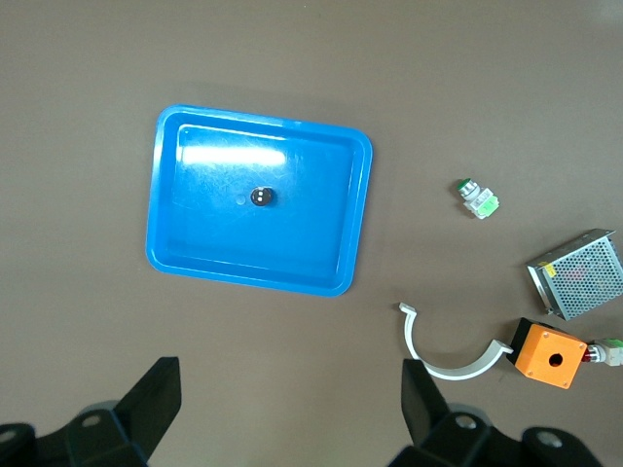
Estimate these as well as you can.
<question>What distance is the tiny black-brown cylindrical capacitor from the camera at?</question>
<answer>56.6 cm</answer>
<question>Looking at the shallow blue plastic tray, how wide is it?</question>
<answer>33.4 cm</answer>
<question>I'd like the distance from the camera to the shallow blue plastic tray.</question>
<answer>61.7 cm</answer>
